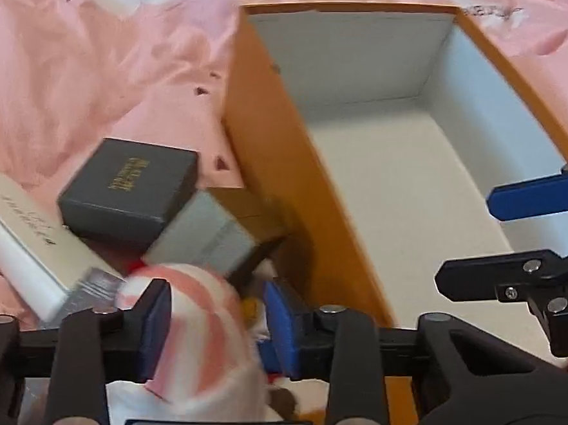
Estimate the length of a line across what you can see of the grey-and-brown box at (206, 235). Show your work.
True span ≈ 5.0 cm
Endpoints: (179, 212), (250, 271)
Span in the image = √((250 - 179)² + (271 - 212)²) = 92 px
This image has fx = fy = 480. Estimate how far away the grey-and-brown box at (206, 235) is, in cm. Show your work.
Depth = focal length × true span / span in the image = 480 × 5.0 / 92 = 26.1 cm
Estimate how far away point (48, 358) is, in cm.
8.7
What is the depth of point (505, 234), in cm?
33.7
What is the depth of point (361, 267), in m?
0.212
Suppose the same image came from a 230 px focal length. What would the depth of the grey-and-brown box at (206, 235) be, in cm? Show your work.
Depth = focal length × true span / span in the image = 230 × 5.0 / 92 = 12.5 cm
